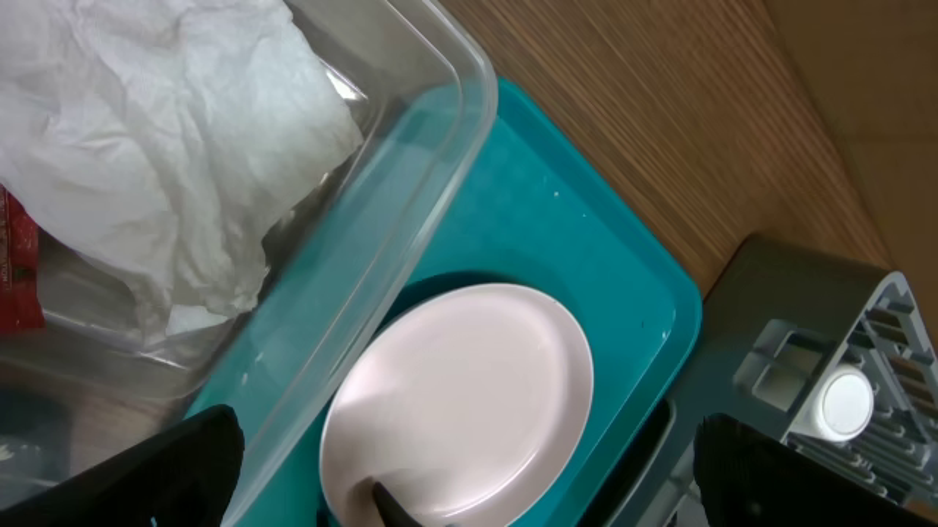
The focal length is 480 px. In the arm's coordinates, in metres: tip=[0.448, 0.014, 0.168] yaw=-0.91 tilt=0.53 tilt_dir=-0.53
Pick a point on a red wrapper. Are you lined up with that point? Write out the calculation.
Red wrapper: pixel (24, 251)
Where the gripper would land: (368, 320)
Gap right in the picture ≈ -0.100 m
Gap up in the picture ≈ 0.018 m
Picture right, in the arm's axes = (cos(yaw), sin(yaw)) = (cos(-0.91), sin(-0.91)) = (0.614, -0.790)
Picture up, in the arm's axes = (-sin(yaw), cos(yaw)) = (0.790, 0.614)
Move = gap right × picture right + gap up × picture up = -0.100 × (0.614, -0.790) + 0.018 × (0.790, 0.614) = (-0.047, 0.090) m
Target = tip + move = (0.448, 0.014) + (-0.047, 0.090) = (0.401, 0.104) m
Distance to move = √((-0.047)² + 0.090²) = 0.102 m
Lined up (within 0.02 m)? 0.102 ≥ 0.02, so no
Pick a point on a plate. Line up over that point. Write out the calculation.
Plate: pixel (460, 409)
Where the gripper would land: (368, 320)
Gap right in the picture ≈ 0.085 m
Gap up in the picture ≈ -0.114 m
Picture right, in the arm's axes = (cos(yaw), sin(yaw)) = (cos(-0.91), sin(-0.91)) = (0.614, -0.790)
Picture up, in the arm's axes = (-sin(yaw), cos(yaw)) = (0.790, 0.614)
Move = gap right × picture right + gap up × picture up = 0.085 × (0.614, -0.790) + (-0.114) × (0.790, 0.614) = (-0.038, -0.137) m
Target = tip + move = (0.448, 0.014) + (-0.038, -0.137) = (0.410, -0.123) m
Distance to move = √((-0.038)² + (-0.137)²) = 0.142 m
Already lined up (within 0.02 m)? 0.142 ≥ 0.02, so no
